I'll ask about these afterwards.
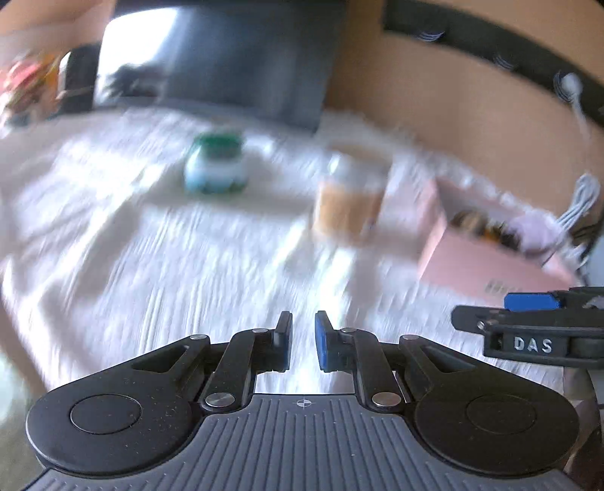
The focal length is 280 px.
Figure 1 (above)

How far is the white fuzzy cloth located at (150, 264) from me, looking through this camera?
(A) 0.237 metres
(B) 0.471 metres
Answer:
A
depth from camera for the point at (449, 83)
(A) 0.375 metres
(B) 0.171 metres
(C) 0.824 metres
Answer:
A
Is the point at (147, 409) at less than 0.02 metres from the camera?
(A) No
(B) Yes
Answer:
A
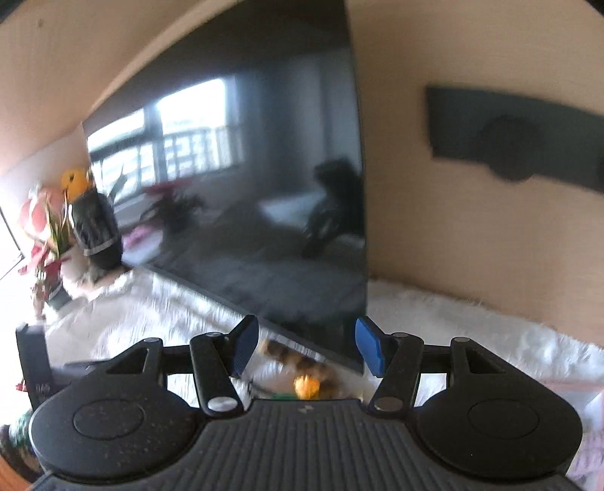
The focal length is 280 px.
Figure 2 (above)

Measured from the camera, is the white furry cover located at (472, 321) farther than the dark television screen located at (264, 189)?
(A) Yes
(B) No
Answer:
A
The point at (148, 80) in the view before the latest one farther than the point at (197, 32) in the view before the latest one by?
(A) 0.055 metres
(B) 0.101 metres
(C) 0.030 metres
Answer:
B
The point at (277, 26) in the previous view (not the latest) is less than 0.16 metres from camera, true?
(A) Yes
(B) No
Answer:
B
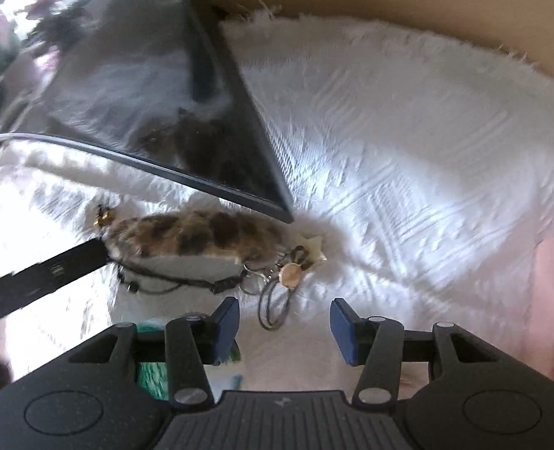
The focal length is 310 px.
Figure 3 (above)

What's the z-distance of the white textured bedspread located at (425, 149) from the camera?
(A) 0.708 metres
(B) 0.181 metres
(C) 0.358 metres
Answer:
B
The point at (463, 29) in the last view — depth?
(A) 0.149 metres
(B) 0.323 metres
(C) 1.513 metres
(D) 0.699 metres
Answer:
A
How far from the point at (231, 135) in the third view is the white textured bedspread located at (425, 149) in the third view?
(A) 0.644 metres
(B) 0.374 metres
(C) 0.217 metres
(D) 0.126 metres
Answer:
D
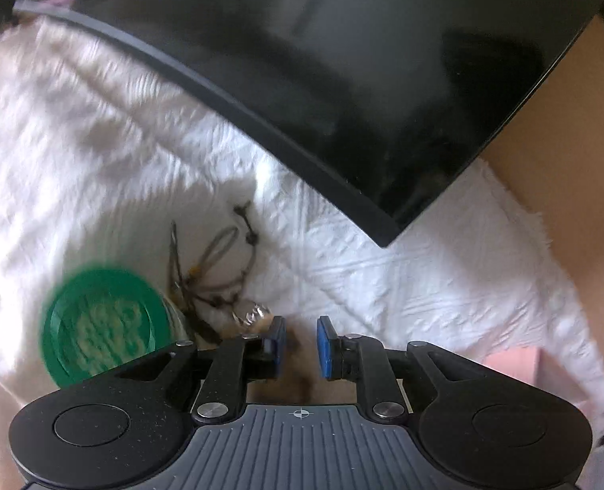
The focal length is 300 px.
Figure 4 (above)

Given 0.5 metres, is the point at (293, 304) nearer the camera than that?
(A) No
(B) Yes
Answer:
B
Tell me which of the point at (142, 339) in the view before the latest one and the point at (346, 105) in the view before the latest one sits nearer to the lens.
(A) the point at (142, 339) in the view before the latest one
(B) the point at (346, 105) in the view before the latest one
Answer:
A
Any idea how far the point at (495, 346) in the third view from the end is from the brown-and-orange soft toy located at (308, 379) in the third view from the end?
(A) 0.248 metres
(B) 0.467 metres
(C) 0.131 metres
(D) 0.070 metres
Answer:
A
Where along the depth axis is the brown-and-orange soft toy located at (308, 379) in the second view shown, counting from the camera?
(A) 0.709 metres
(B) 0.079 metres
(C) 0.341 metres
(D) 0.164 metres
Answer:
C
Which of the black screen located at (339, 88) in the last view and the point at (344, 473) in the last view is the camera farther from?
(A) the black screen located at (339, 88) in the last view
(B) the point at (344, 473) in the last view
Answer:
A
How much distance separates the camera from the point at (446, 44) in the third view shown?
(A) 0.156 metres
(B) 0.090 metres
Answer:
A
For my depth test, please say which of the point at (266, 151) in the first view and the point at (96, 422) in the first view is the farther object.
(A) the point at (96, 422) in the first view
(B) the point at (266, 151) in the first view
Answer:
B
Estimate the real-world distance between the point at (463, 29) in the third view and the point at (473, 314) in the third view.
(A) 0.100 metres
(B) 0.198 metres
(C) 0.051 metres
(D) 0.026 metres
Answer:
B
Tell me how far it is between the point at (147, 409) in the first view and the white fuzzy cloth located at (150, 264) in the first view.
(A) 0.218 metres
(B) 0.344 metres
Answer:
A
